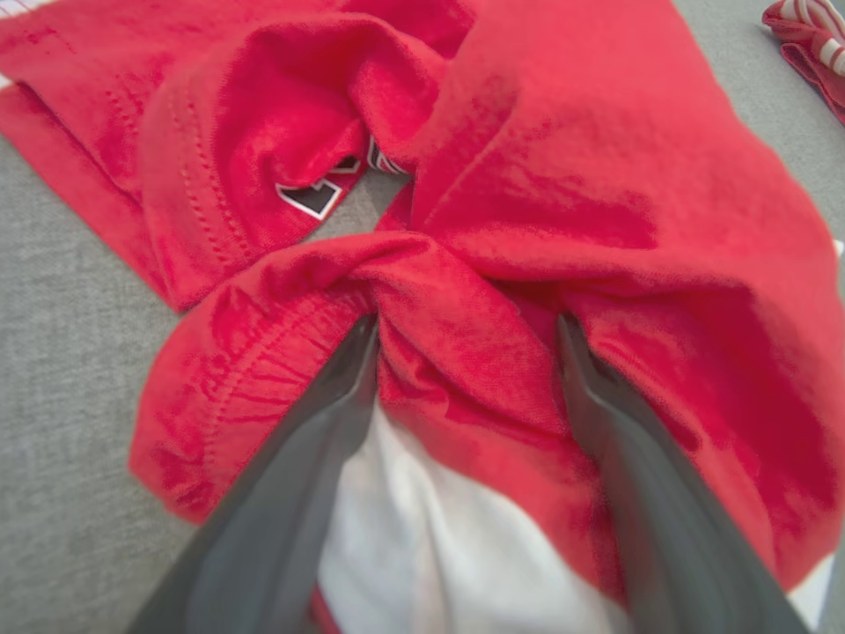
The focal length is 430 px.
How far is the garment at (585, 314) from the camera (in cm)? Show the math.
Actual span ≈ 13.0 cm
Endpoints: (185, 316), (844, 314)
Span in the image = √((844 - 185)² + (316 - 314)²) = 659 px
Distance = focal length · actual span / span in the image = 430 · 13.0 / 659 = 8.5 cm
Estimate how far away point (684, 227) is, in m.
0.076
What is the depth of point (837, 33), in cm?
24.8
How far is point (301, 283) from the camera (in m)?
0.093
